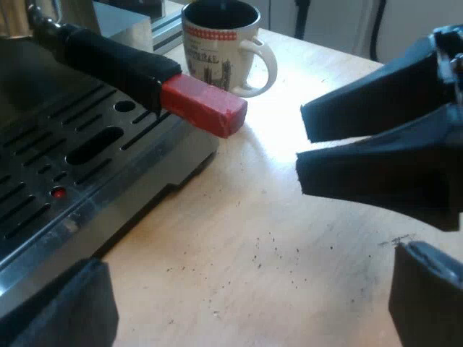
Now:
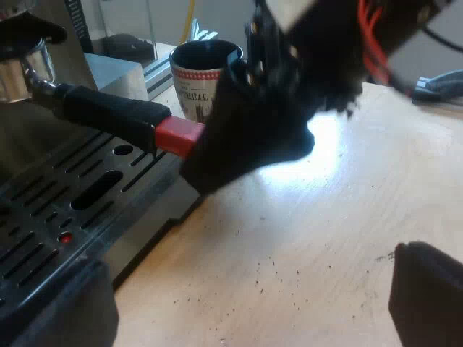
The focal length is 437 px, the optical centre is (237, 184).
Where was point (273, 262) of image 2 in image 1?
[273, 238]
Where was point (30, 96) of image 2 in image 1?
[31, 34]
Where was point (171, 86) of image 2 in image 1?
[179, 45]
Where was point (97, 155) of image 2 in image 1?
[97, 109]
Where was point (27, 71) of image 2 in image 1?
[31, 6]
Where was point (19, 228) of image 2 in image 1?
[9, 178]
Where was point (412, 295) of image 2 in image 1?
on the gripper
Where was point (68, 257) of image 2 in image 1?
[60, 213]
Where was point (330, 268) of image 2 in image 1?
[332, 249]
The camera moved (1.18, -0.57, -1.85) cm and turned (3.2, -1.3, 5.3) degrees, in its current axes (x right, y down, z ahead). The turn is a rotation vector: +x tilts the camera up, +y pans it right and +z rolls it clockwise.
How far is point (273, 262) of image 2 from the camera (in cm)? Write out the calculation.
Match in image 1: (273, 238)
Lens distortion: small
Corrected for the turn = (273, 238) rotated by (-3.2, 1.3, -5.3) degrees = (289, 259)
Disparity in x = 289 - 273 = 16 px
Pixels from centre = 289 - 237 = 52 px
Depth = (focal length × move right - pixels from centre × move ahead) / disparity = (437 × 1.18 - 52 × (-1.85)) / 16 = (515.66 - (-96.2)) / 16 = 611.86 / 16 = 38.2 cm
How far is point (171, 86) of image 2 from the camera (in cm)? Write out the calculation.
Match in image 1: (179, 45)
Lens distortion: small
Corrected for the turn = (179, 45) rotated by (-3.2, 1.3, -5.3) degrees = (179, 77)
Disparity in y = 77 - 86 = -9 px, too small to triangulate
Estimated depth ≈ 63.9 cm
